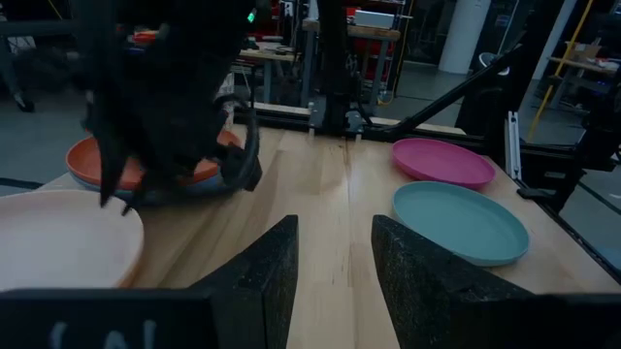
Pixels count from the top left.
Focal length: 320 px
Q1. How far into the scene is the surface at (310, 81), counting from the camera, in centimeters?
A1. 254.7 cm

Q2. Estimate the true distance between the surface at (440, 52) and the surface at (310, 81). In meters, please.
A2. 3.216 m

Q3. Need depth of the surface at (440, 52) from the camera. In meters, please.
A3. 4.806 m

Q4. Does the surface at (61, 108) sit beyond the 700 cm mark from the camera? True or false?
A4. False

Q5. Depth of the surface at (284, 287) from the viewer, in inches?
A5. 3.1 in

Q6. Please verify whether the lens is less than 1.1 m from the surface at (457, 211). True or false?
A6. True

